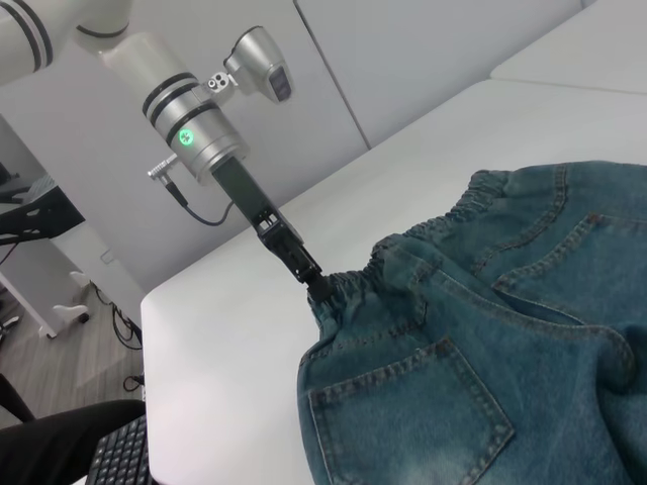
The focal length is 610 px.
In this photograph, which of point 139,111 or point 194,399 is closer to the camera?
point 194,399

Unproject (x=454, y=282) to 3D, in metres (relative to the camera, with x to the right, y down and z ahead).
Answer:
(0.096, 0.030, 0.474)

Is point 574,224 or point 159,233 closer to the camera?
point 574,224

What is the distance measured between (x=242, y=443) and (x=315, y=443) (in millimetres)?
104

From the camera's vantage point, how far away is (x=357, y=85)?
0.859 m

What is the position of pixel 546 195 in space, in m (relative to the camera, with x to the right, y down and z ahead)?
(0.187, -0.042, 0.533)

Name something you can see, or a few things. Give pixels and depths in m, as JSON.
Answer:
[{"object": "keyboard", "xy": [121, 460], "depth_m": 0.565}]

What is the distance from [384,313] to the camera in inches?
20.54

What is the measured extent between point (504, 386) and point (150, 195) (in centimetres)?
59.2

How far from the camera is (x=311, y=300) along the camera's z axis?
569mm

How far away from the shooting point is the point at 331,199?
0.826m

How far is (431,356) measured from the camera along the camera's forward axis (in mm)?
449

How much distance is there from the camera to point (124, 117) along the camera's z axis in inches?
30.74

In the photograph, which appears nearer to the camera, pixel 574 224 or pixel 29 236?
pixel 574 224

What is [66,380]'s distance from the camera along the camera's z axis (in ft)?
8.240

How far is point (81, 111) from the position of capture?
29.96 inches

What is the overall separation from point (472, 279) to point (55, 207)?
1414 mm

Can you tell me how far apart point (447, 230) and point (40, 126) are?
1.696 feet
